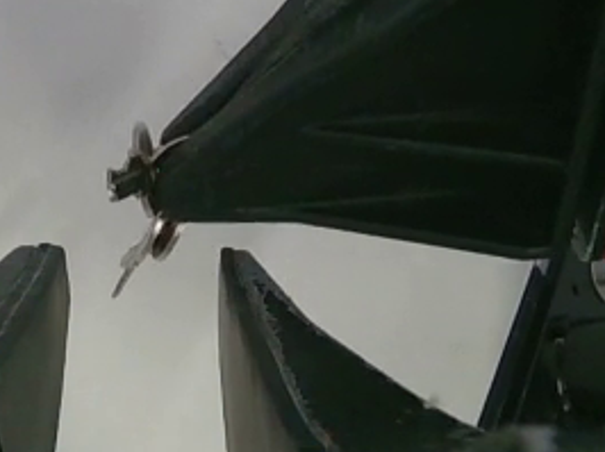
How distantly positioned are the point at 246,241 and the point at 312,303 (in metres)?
0.041

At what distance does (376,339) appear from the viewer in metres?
0.391

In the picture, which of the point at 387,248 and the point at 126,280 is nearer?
the point at 126,280

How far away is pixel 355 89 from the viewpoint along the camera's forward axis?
0.545ft

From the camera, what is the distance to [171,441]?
29.6 centimetres

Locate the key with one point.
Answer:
[137, 250]

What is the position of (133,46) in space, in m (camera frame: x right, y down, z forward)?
(-0.063, -0.066, 0.322)

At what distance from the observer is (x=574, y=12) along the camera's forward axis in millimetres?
152

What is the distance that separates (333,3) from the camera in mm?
162

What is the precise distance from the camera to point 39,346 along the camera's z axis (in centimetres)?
11.6

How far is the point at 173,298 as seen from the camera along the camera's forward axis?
310mm

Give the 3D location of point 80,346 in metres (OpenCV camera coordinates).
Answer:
(-0.070, 0.038, 0.277)

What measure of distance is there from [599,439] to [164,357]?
0.274 metres

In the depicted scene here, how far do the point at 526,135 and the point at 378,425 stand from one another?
0.103 metres

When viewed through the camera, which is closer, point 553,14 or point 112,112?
point 553,14

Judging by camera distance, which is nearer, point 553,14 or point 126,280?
point 553,14

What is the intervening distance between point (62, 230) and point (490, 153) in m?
0.156

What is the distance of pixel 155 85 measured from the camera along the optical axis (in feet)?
1.069
